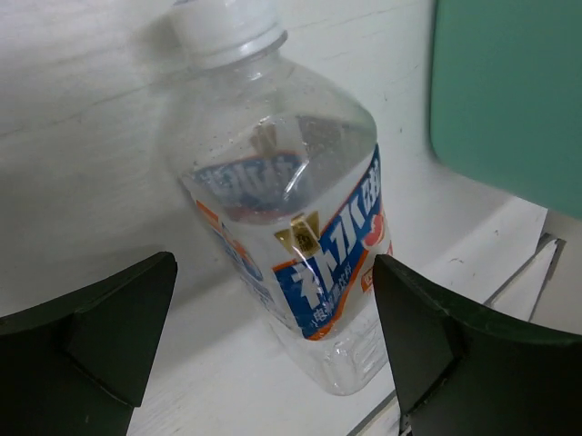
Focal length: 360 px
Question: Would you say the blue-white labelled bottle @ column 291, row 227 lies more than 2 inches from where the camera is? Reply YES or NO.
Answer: YES

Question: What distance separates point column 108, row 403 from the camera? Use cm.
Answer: 9.6

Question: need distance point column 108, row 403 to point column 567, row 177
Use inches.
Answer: 8.1

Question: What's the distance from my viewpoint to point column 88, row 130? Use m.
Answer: 0.120

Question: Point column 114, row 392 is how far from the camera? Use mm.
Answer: 100

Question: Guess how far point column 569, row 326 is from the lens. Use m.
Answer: 0.664

